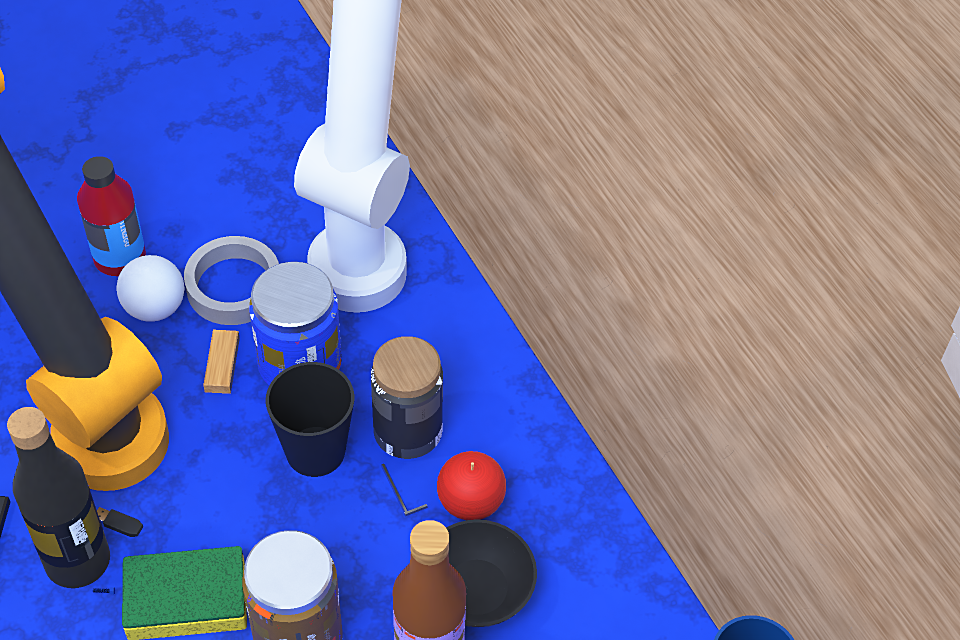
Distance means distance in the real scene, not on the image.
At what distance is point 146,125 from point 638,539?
0.730 metres

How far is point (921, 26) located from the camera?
2882 millimetres

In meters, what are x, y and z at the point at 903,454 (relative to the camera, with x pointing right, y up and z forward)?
(0.620, -0.197, 2.344)

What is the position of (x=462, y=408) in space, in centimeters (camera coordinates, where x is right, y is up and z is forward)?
(-1.7, -8.7, 157.3)

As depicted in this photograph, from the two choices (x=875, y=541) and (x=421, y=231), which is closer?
(x=421, y=231)

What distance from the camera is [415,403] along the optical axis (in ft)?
4.773

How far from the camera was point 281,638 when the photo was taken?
133.4 cm

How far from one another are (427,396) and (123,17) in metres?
0.708

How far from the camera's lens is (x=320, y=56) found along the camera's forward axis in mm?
1855

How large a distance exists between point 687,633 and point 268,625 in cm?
38.0

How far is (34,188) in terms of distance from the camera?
5.658 ft

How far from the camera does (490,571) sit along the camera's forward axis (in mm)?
1464

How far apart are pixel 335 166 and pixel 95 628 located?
1.553 feet

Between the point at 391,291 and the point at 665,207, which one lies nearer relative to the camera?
the point at 391,291

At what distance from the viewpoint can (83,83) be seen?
5.967ft

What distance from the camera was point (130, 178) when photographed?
1737mm
